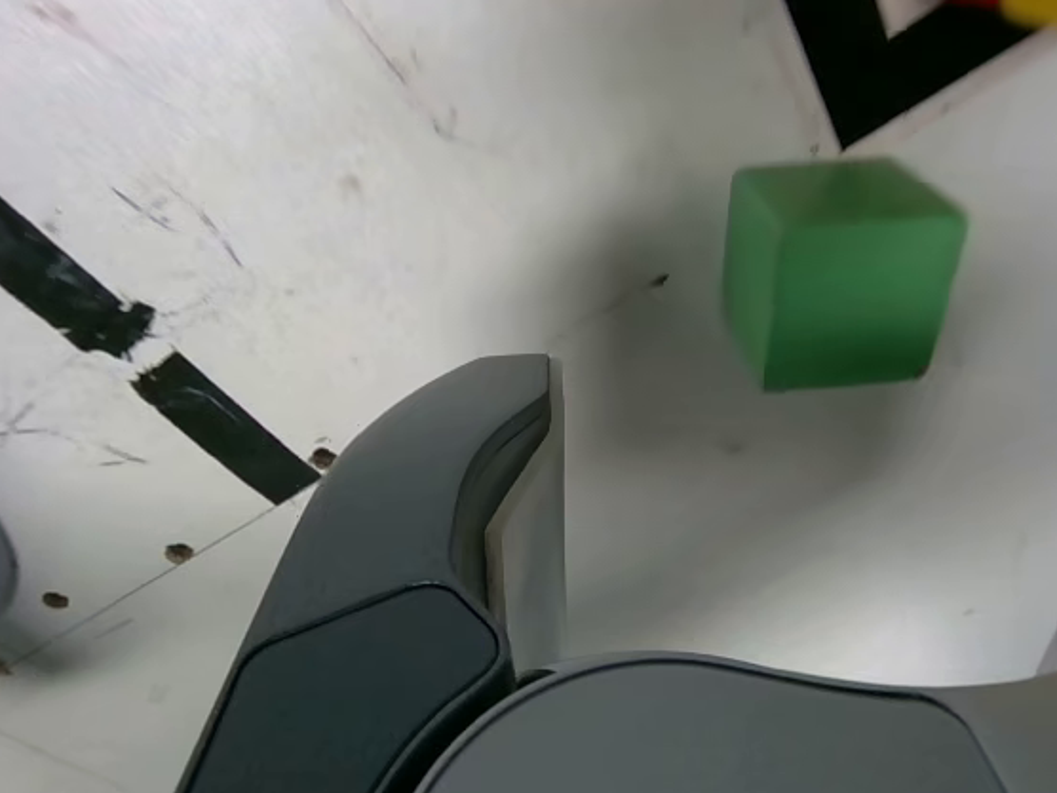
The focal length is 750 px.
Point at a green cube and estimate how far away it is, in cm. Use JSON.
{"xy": [843, 248], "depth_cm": 15.3}
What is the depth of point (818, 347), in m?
0.166
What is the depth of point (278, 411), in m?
0.213
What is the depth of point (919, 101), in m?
0.173
